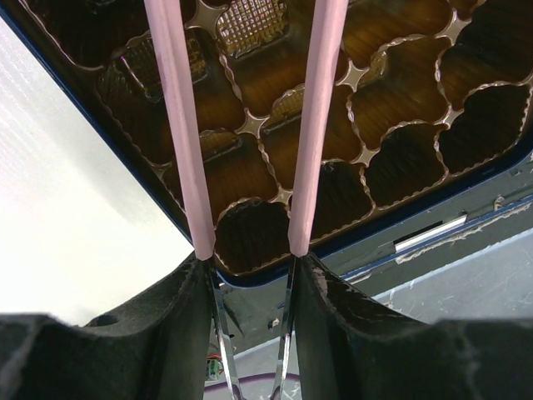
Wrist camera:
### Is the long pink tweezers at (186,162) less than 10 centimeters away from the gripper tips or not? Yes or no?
yes

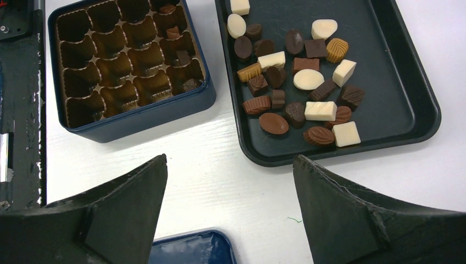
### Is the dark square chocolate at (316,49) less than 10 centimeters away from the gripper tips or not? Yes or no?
no

